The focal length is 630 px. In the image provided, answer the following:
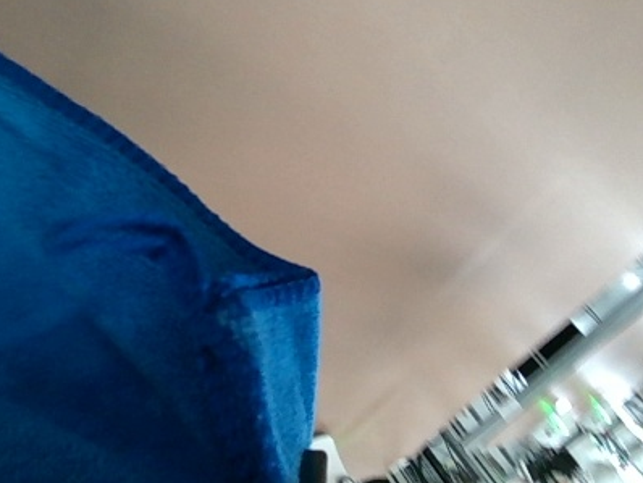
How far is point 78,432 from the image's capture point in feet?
0.536

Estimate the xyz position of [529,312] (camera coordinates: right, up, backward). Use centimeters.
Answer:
(45.4, -15.6, -135.3)

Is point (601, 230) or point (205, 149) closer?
point (205, 149)

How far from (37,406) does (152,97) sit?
309 millimetres

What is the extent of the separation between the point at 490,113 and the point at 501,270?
0.440m

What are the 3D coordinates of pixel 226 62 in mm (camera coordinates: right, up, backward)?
(-67, 127, -453)

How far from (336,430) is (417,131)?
0.734m

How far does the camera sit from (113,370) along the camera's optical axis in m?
0.175

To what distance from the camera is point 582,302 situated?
5.148ft

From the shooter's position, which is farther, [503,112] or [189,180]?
[503,112]

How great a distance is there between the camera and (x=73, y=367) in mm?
177

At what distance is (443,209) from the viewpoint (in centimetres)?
78.9

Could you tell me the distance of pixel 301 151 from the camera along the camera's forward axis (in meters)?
0.564

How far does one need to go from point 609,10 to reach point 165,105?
502 mm

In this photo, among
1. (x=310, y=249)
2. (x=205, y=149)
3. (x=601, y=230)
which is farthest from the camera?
(x=601, y=230)

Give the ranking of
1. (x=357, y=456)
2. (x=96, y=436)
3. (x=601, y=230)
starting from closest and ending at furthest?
(x=96, y=436) < (x=601, y=230) < (x=357, y=456)

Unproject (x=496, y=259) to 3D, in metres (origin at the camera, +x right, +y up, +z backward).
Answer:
(0.287, -0.030, -1.020)

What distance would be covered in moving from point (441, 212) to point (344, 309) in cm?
18.2

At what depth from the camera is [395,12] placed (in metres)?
0.508

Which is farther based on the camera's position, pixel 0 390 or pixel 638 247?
pixel 638 247

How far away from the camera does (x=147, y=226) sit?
18.4 centimetres

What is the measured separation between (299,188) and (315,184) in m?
0.018

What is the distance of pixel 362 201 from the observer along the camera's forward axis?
0.675m
